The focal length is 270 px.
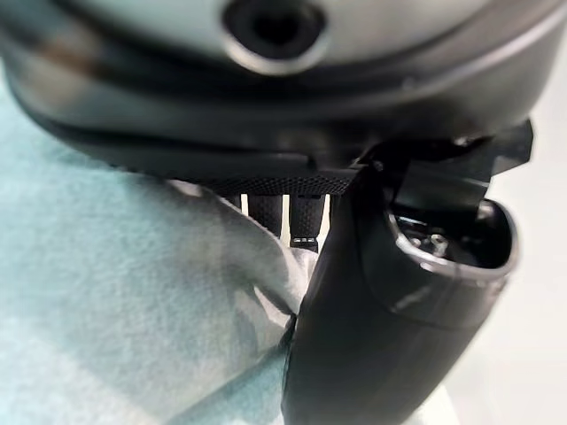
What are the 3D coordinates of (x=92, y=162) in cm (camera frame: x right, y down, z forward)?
(-5.2, -1.6, 6.9)

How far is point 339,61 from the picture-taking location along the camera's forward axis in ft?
0.153

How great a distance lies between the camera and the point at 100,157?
62 millimetres

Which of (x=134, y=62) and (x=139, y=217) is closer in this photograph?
(x=134, y=62)

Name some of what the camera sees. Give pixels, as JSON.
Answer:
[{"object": "fabric", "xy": [134, 292]}]

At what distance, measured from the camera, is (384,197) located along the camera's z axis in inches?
2.48

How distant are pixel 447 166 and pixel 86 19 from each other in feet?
0.238

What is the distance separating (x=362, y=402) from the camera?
8.2 centimetres

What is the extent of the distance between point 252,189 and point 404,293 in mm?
52

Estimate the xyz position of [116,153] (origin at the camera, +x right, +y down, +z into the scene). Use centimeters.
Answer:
(-4.1, -1.6, 6.1)

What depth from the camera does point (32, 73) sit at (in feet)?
0.155

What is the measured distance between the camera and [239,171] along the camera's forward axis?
6.9 centimetres

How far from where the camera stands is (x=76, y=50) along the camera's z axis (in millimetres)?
44

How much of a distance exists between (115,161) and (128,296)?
0.033 metres

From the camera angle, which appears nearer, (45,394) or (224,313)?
(45,394)

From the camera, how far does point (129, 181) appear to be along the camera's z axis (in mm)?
72
